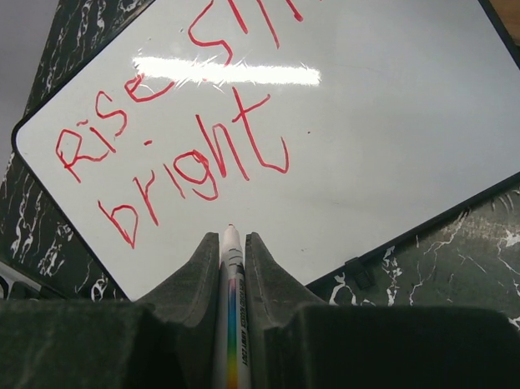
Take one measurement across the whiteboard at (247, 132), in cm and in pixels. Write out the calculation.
Physical size ≈ 41.1 cm
Endpoints: (72, 225), (483, 9)
Size in pixels = √((483 − 72)² + (225 − 9)²) = 464 px
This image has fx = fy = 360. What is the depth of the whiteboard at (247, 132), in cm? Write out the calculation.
Distance = focal length × physical size ÷ size in pixels = 360 × 41.1 ÷ 464 = 31.9 cm
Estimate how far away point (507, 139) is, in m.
0.280
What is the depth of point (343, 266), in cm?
33.4
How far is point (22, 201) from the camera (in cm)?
69.1
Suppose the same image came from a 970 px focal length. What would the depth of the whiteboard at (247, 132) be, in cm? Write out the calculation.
Distance = focal length × physical size ÷ size in pixels = 970 × 41.1 ÷ 464 = 85.9 cm
